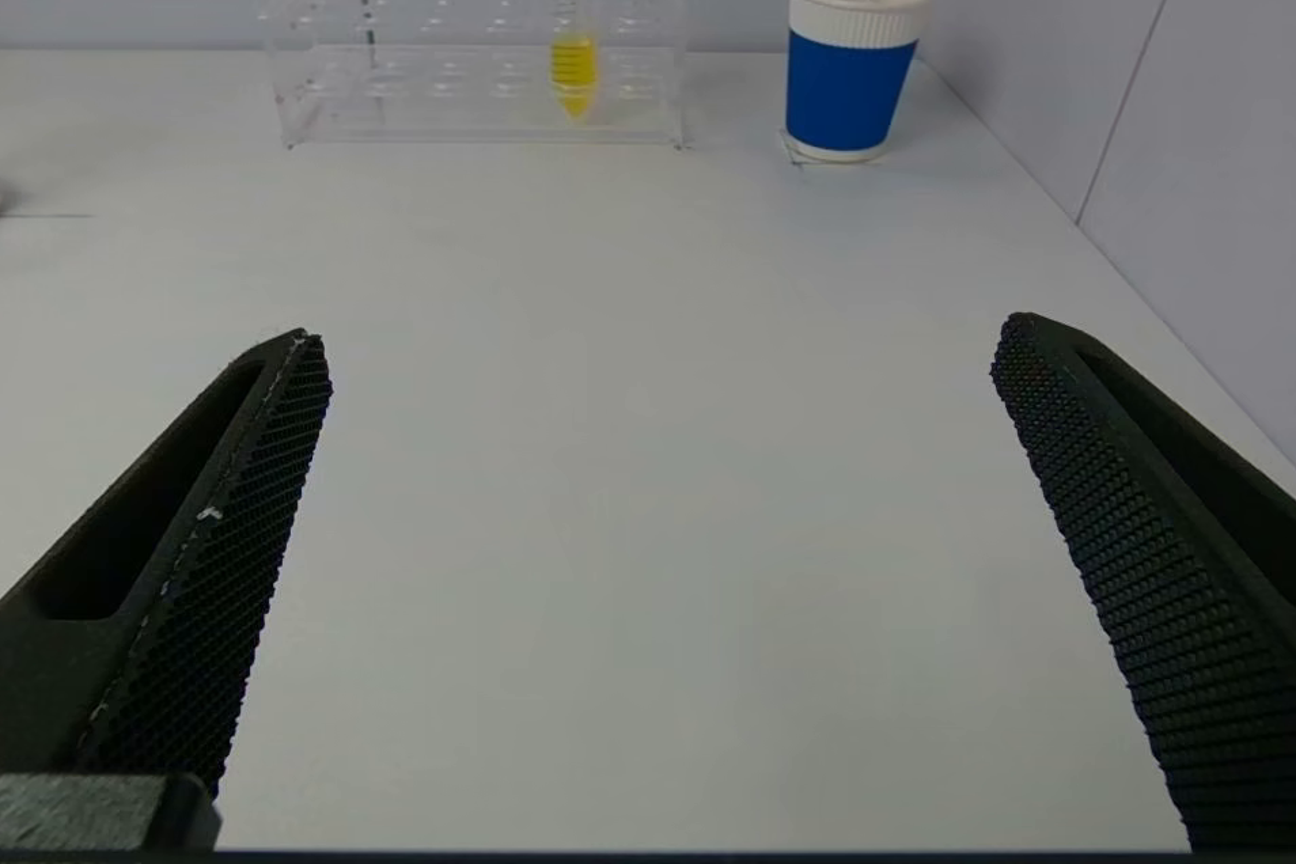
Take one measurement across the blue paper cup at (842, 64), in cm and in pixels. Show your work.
True size ≈ 6.2 cm
Edge pixels: (789, 62), (908, 67)
Apparent size = √((908 - 789)² + (67 - 62)²) = 119 px
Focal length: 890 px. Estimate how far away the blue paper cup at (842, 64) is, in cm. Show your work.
Depth = focal length × true size / apparent size = 890 × 6.2 / 119 = 46.4 cm
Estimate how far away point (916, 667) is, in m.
0.246
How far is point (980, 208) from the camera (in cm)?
46.4
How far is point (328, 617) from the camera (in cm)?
25.8
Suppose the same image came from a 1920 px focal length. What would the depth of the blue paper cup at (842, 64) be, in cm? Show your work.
Depth = focal length × true size / apparent size = 1920 × 6.2 / 119 = 100.0 cm
